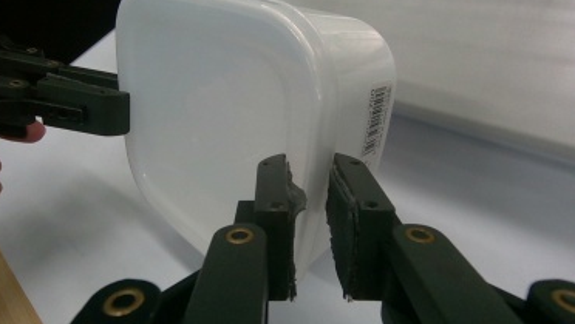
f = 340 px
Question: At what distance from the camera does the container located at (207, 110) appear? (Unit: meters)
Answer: about 0.148 m

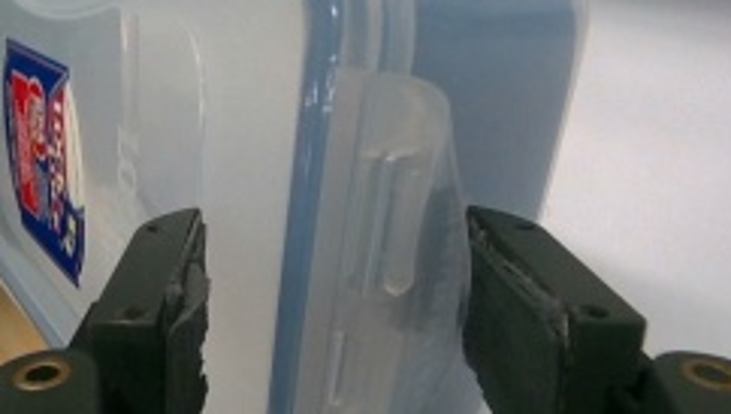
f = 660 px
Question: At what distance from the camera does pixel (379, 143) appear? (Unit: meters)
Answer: about 0.086 m

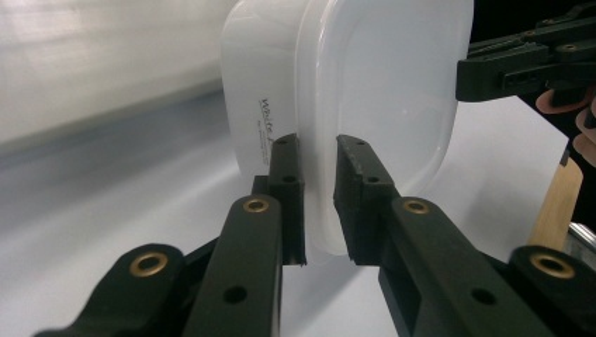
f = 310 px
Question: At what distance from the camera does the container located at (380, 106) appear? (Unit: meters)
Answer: about 0.152 m

